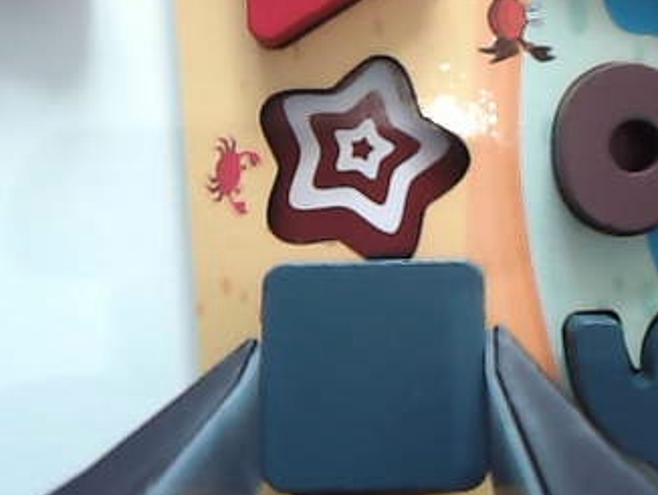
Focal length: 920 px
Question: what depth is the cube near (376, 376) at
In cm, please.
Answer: That's 11.5 cm.

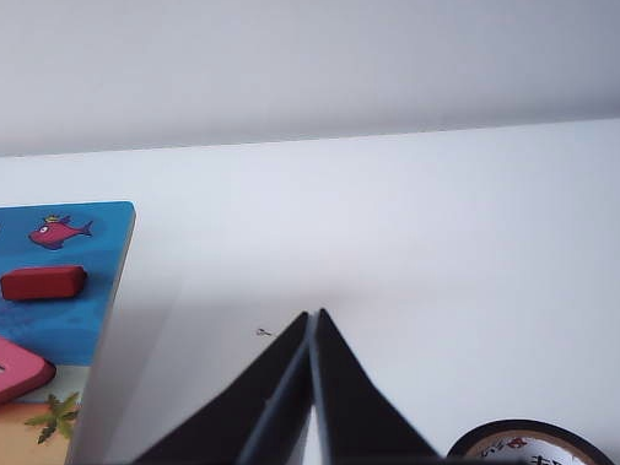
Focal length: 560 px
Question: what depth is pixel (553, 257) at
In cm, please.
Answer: That's 34.3 cm.

